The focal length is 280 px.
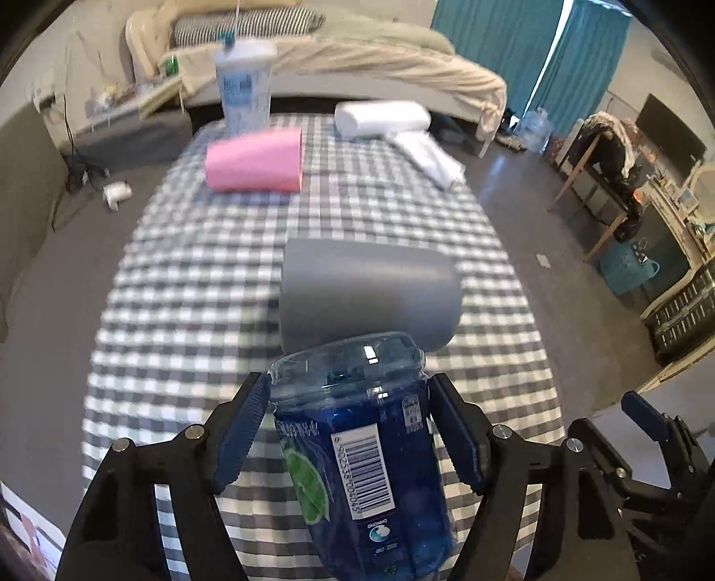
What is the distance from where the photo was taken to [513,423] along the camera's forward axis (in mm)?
169

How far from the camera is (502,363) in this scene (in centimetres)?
19.5

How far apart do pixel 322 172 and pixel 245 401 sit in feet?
0.90

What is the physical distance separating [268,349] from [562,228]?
183.9 cm

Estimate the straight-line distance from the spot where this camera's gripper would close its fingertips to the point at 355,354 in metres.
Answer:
0.04

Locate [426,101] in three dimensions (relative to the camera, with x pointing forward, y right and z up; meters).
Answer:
(1.158, 0.438, 1.126)

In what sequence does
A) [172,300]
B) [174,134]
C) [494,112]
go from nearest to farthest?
1. [172,300]
2. [174,134]
3. [494,112]

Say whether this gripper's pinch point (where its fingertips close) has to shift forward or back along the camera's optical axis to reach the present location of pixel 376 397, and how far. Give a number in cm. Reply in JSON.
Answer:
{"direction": "back", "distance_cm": 4.5}

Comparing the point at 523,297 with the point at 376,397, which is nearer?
the point at 376,397

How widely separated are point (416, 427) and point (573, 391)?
1.09 meters

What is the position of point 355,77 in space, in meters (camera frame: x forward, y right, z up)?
(1.042, 0.046, 1.170)

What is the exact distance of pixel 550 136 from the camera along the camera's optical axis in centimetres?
176.9

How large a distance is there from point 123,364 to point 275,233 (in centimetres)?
17.0

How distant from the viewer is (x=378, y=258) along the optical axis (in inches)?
5.50

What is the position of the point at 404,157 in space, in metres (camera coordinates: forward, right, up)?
(0.335, 0.080, 0.206)

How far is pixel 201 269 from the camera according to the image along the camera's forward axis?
202 mm

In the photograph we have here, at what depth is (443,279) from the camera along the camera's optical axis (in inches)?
5.68

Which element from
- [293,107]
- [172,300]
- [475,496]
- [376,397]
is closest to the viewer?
[376,397]

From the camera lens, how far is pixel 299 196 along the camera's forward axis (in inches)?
10.30

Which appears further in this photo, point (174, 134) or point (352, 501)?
point (174, 134)

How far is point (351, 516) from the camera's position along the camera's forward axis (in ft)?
0.24

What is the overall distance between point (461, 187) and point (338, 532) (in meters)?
0.37

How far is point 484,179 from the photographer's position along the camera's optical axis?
4.371 ft

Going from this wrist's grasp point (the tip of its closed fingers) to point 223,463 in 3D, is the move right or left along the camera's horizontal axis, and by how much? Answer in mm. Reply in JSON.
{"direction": "left", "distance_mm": 35}

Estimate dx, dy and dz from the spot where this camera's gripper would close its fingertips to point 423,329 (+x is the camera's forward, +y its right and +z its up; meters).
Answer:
(0.018, 0.043, 0.022)

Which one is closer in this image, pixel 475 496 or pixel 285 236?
pixel 475 496

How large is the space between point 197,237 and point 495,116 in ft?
5.78
